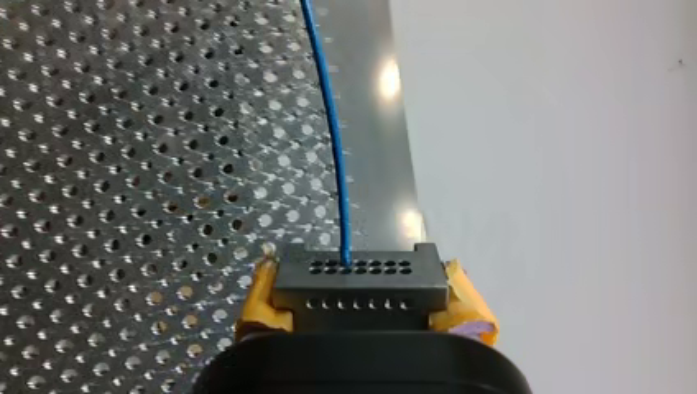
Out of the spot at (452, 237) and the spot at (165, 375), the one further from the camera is the spot at (452, 237).
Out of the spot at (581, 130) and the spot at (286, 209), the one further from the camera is the spot at (581, 130).
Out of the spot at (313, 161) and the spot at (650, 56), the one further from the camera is the spot at (650, 56).
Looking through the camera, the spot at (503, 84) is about 39.8 cm away.
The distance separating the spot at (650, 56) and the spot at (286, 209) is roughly 33.7 cm.
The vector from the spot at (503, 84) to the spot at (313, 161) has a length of 17.0 cm.
